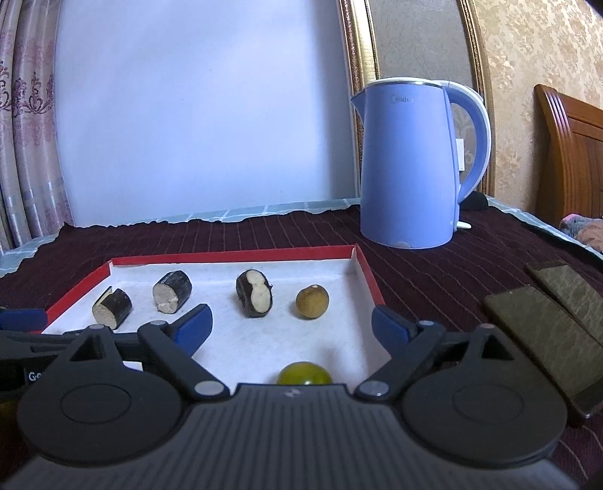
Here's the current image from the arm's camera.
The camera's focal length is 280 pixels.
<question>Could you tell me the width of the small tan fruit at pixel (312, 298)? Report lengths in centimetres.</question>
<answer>2.9</answer>
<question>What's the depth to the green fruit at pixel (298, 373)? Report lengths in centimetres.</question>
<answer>14.6</answer>
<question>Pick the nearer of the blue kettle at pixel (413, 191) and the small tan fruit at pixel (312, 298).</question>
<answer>small tan fruit</answer>
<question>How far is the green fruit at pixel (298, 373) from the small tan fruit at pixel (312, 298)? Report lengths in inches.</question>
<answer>3.6</answer>
